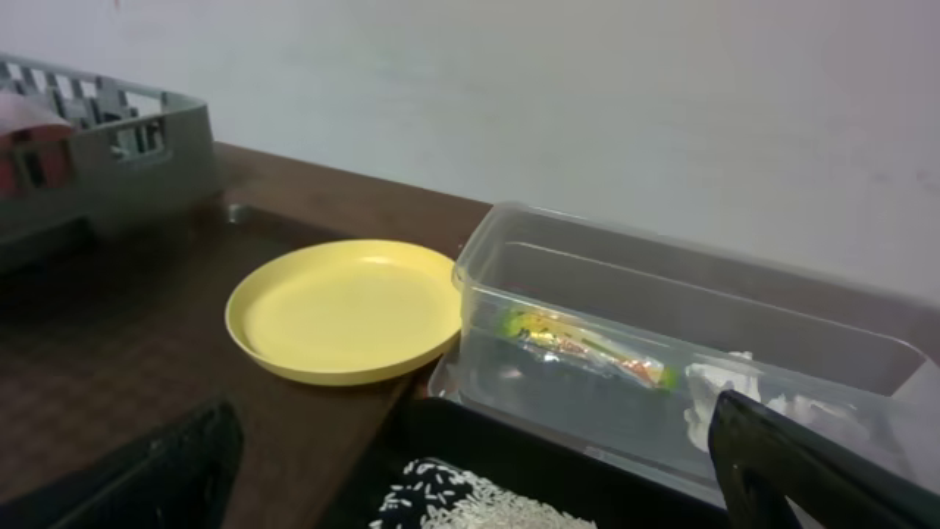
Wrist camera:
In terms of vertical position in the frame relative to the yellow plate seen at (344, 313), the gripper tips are further down.
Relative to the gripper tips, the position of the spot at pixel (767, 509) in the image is lower.
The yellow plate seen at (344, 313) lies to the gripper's left.
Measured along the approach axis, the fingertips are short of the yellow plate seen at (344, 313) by 26.1 cm.
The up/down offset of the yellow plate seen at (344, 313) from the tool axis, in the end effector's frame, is 12.6 cm down.
